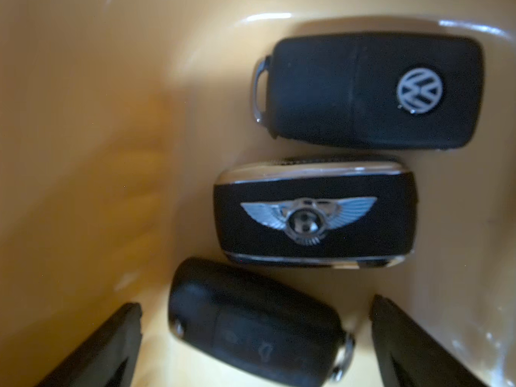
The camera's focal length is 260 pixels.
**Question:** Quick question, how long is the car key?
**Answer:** 75 mm.

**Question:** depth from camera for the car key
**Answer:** 91 mm.

